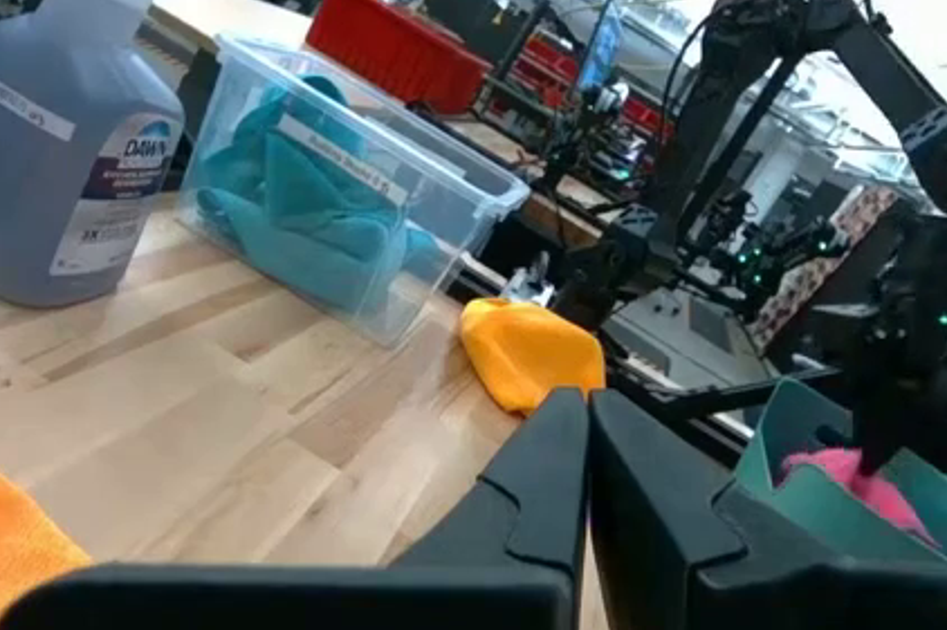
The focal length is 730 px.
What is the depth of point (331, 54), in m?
2.128
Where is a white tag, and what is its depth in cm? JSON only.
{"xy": [50, 122], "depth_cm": 35.4}
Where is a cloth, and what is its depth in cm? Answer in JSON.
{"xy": [532, 353], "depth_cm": 63.0}
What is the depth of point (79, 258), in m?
0.394
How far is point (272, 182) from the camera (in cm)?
55.9
